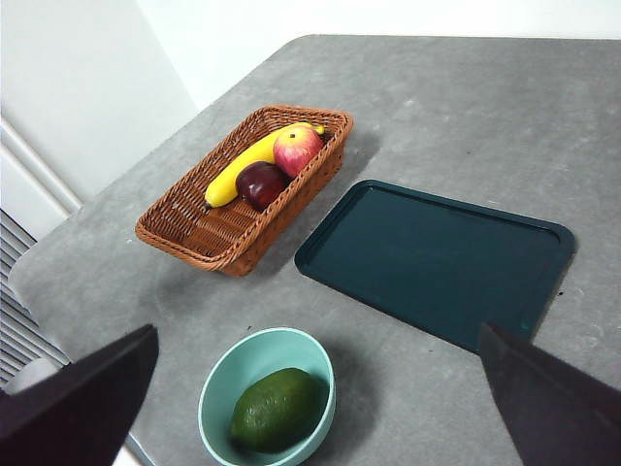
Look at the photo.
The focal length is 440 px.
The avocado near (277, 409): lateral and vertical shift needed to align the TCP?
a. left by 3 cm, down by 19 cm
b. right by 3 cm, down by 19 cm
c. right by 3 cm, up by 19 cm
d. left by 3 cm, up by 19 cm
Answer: a
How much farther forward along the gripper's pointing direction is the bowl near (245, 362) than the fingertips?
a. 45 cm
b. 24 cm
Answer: b
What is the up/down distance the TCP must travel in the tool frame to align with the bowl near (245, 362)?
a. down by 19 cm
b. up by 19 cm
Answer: a
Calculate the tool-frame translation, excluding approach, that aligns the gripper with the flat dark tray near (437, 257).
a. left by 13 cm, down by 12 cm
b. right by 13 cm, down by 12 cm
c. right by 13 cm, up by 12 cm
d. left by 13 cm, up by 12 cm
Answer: b
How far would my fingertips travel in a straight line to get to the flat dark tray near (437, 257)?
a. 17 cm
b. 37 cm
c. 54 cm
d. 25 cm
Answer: b
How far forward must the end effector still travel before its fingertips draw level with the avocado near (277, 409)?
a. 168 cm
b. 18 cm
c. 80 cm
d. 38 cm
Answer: b
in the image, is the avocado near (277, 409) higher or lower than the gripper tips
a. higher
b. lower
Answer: b
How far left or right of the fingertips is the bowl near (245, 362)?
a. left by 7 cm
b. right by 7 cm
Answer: a
